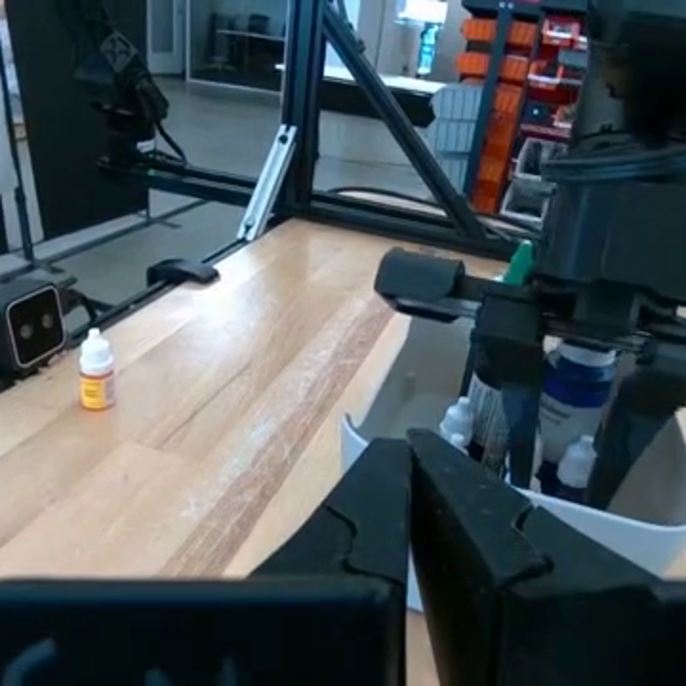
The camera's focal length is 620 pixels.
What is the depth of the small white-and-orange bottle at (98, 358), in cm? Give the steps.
Physical size ~ 4.6 cm
Edges: (98, 330), (98, 408)
Size in the image = 408 - 330 = 78 px
Depth = focal length * physical size / size in the image = 620 * 4.6 / 78 = 36.6 cm
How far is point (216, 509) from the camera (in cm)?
30.2
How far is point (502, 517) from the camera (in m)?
0.071
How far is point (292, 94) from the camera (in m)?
0.689
